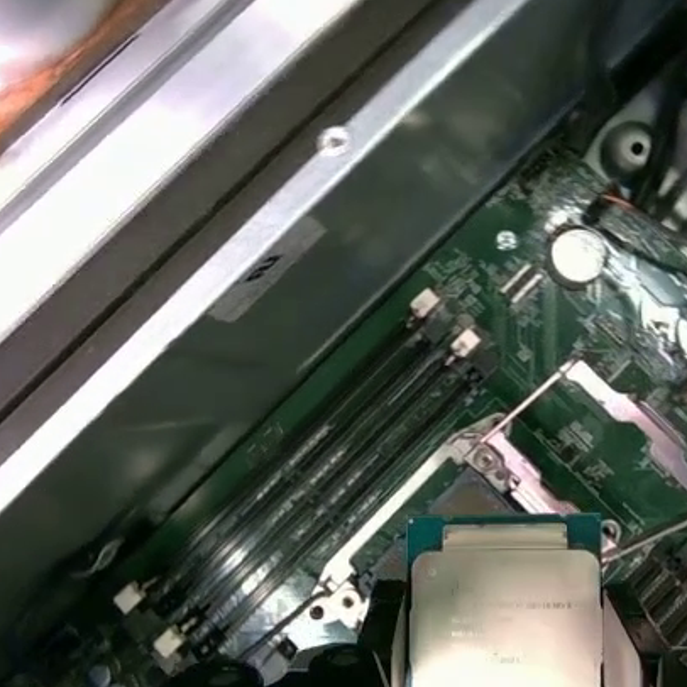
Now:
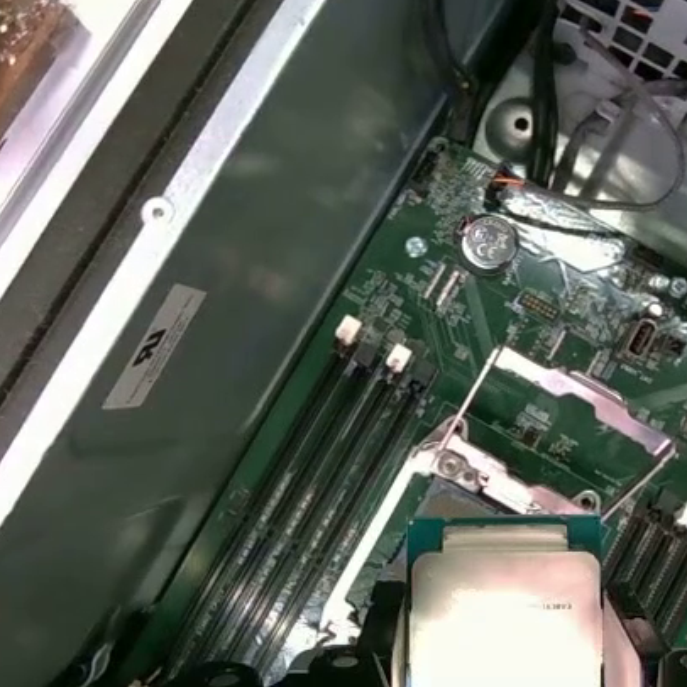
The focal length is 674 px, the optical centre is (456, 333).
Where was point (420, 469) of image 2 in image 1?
[455, 456]
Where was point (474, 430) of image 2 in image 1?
[517, 432]
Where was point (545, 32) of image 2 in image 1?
[683, 66]
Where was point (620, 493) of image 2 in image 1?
[644, 532]
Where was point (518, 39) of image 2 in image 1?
[653, 66]
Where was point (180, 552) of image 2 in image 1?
[204, 472]
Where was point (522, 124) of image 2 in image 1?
[637, 149]
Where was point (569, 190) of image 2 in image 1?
[667, 224]
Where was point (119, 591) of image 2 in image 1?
[141, 491]
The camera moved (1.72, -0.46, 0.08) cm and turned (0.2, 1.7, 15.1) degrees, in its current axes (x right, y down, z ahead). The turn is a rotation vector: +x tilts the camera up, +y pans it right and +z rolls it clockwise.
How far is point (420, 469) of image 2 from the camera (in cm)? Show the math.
Match in image 1: (455, 456)
Lens distortion: small
Without the rotation = (455, 456) rotated by (-0.2, -1.7, -15.1) degrees = (468, 457)
Disparity in x = 468 - 420 = 48 px
Pixels from centre = 468 - 456 = 12 px
Depth = (focal length * move right - pixels from centre * move ahead) / disparity = (674 * 1.72 - 12 * 0.08) / 48 = (1159.28 - 0.96) / 48 = 1158.32 / 48 = 24.1 cm
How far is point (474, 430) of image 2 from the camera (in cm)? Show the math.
Match in image 1: (517, 432)
Lens distortion: small
Without the rotation = (517, 432) rotated by (-0.2, -1.7, -15.1) degrees = (521, 417)
Disparity in x = 521 - 474 = 47 px
Pixels from centre = 521 - 456 = 65 px
Depth = (focal length * move right - pixels from centre * move ahead) / disparity = (674 * 1.72 - 65 * 0.08) / 47 = (1159.28 - 5.2) / 47 = 1154.08 / 47 = 24.6 cm
